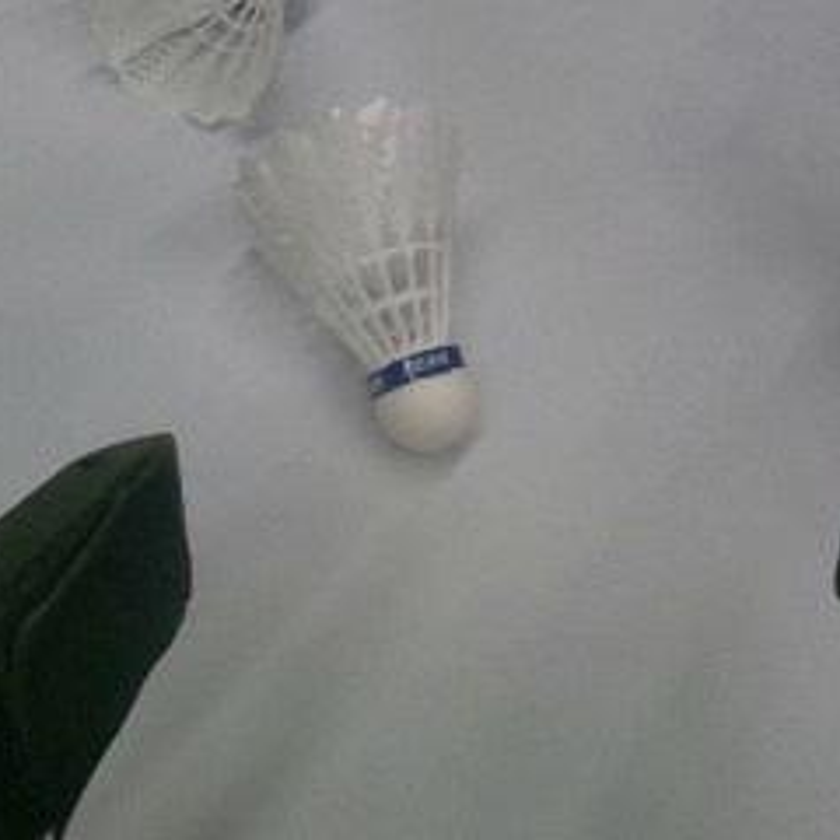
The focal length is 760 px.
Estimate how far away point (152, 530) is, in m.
0.085
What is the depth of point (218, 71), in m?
0.243
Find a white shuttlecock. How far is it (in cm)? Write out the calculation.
Pixel: (194, 50)
Edges: (110, 63), (274, 63)
Size in the image = 274 - 110 = 164 px
Actual size ≈ 5.1 cm
Distance = focal length * actual size / size in the image = 760 * 5.1 / 164 = 23.6 cm
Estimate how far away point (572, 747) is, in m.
0.179
